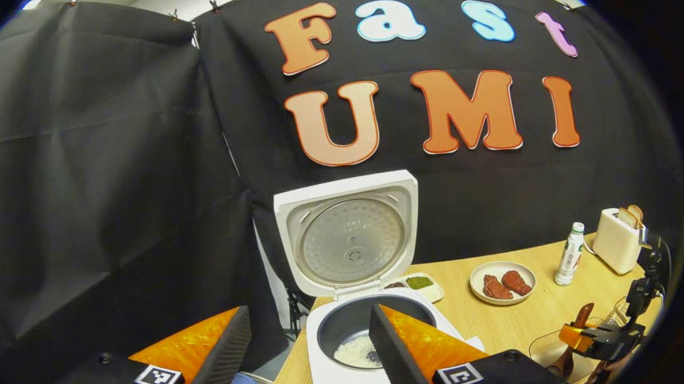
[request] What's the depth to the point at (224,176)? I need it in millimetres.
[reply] Around 897 millimetres.
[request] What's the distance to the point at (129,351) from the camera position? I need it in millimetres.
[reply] It's about 335 millimetres away.
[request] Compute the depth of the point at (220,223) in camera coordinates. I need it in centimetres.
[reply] 82.0 centimetres or so.
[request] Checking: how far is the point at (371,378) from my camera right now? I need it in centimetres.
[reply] The depth is 25.2 centimetres.
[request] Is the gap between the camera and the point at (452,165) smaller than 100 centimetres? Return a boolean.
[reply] true
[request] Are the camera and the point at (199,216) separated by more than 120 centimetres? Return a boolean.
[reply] false
